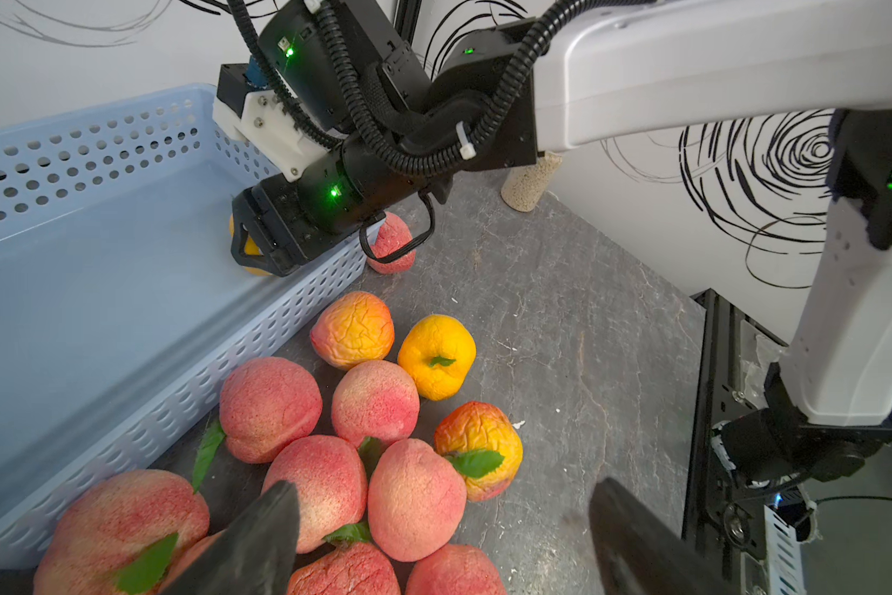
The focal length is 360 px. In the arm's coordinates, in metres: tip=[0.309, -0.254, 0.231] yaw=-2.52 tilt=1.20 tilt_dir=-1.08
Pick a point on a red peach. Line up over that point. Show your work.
Red peach: at (271, 403)
Spot straight below the gripper: (350, 568)
Error right in the image ~ -0.070 m
Error up in the image ~ 0.082 m
Image right, in the arm's axes = (cos(yaw), sin(yaw)) = (cos(-2.52), sin(-2.52)) = (-0.813, -0.582)
Image up, in the arm's axes = (-sin(yaw), cos(yaw)) = (0.582, -0.813)
Move = error right * image right + error up * image up = -0.070 * (-0.813, -0.582) + 0.082 * (0.582, -0.813) = (0.105, -0.026) m
New position = tip + move = (0.309, -0.254) + (0.105, -0.026) = (0.414, -0.280) m
Distance to move = sqrt(0.105**2 + (-0.026)**2) = 0.108 m
Lined up already (within 0.02 m)? 0.108 >= 0.02, so no
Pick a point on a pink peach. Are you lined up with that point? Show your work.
Pink peach: at (376, 403)
Spot straight below the gripper: (350, 568)
Error right in the image ~ 0.001 m
Error up in the image ~ 0.090 m
Image right, in the arm's axes = (cos(yaw), sin(yaw)) = (cos(-2.52), sin(-2.52)) = (-0.813, -0.582)
Image up, in the arm's axes = (-sin(yaw), cos(yaw)) = (0.582, -0.813)
Move = error right * image right + error up * image up = 0.001 * (-0.813, -0.582) + 0.090 * (0.582, -0.813) = (0.052, -0.074) m
New position = tip + move = (0.309, -0.254) + (0.052, -0.074) = (0.361, -0.328) m
Distance to move = sqrt(0.052**2 + (-0.074)**2) = 0.090 m
Lined up (within 0.02 m)? 0.090 >= 0.02, so no
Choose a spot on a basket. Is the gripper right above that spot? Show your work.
Basket: at (98, 311)
Spot straight below the gripper: (350, 568)
Error right in the image ~ -0.230 m
Error up in the image ~ 0.160 m
Image right, in the arm's axes = (cos(yaw), sin(yaw)) = (cos(-2.52), sin(-2.52)) = (-0.813, -0.582)
Image up, in the arm's axes = (-sin(yaw), cos(yaw)) = (0.582, -0.813)
Move = error right * image right + error up * image up = -0.230 * (-0.813, -0.582) + 0.160 * (0.582, -0.813) = (0.280, 0.004) m
New position = tip + move = (0.309, -0.254) + (0.280, 0.004) = (0.589, -0.250) m
Distance to move = sqrt(0.280**2 + 0.004**2) = 0.280 m
Lined up (within 0.02 m)? 0.280 >= 0.02, so no
